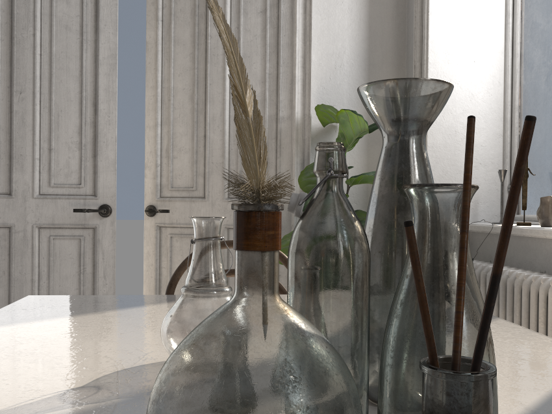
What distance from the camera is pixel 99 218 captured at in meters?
3.47

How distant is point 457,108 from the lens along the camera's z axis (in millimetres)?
3317

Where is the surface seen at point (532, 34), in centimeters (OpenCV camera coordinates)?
(139, -94, 315)

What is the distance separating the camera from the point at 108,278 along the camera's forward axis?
3.48 meters

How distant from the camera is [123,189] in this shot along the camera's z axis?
43968mm

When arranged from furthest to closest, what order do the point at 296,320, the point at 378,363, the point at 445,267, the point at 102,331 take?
the point at 102,331
the point at 378,363
the point at 445,267
the point at 296,320

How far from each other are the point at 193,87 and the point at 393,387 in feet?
11.6

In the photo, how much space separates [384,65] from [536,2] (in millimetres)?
911

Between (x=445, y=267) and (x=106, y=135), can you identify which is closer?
(x=445, y=267)

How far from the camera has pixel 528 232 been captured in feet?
8.51

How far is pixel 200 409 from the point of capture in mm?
355

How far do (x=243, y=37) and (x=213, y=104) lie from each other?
0.47 m

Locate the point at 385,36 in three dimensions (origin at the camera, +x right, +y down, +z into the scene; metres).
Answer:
(0.69, -1.07, 3.65)

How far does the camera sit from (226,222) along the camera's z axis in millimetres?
3717

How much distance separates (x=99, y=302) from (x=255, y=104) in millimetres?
1063

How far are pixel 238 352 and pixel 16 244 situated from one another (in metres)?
3.41

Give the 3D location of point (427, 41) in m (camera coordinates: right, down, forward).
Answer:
(0.87, -0.94, 3.30)

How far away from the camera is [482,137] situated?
3.33 metres

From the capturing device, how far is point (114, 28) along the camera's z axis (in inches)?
137

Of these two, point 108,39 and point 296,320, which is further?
point 108,39

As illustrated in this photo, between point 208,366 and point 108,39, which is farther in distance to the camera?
point 108,39

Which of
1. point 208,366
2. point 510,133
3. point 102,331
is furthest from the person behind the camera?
point 510,133

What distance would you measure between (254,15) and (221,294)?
3.17 metres
